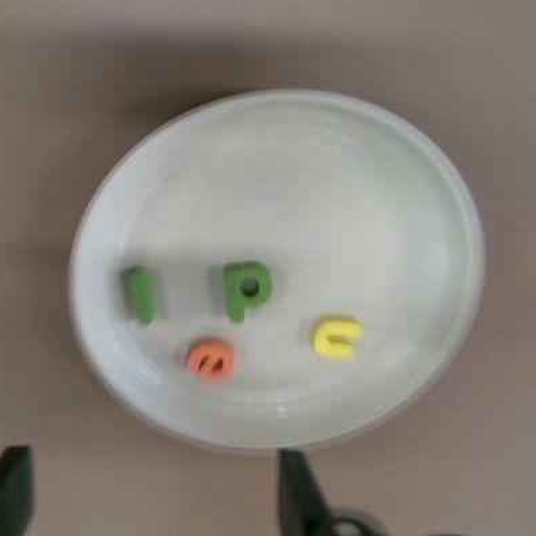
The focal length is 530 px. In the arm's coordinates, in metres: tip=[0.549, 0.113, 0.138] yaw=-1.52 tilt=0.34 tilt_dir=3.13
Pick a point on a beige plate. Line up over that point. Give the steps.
Beige plate: pixel (421, 208)
Going straight down, the gripper lands at: (175, 280)
Error right in the picture: about 0.121 m
Error up in the picture: about 0.043 m
Picture right, in the arm's axes = (cos(yaw), sin(yaw)) = (cos(-1.52), sin(-1.52)) = (0.051, -0.999)
Picture up, in the arm's axes = (-sin(yaw), cos(yaw)) = (0.999, 0.051)
Move = error right * picture right + error up * picture up = 0.121 * (0.051, -0.999) + 0.043 * (0.999, 0.051) = (0.049, -0.119) m
New position = tip + move = (0.549, 0.113) + (0.049, -0.119) = (0.598, -0.006) m
Length of the move = sqrt(0.049^2 + (-0.119)^2) = 0.129 m
Lined up already (within 0.02 m)? 0.129 >= 0.02, so no
